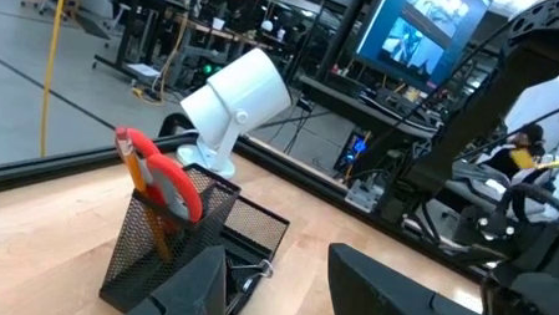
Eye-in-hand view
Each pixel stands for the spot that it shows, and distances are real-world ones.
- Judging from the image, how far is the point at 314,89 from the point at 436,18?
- approximately 0.49 m
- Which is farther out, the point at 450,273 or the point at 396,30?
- the point at 396,30
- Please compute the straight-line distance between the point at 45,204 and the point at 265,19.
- approximately 4.13 m
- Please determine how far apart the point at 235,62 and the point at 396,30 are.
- approximately 0.91 m
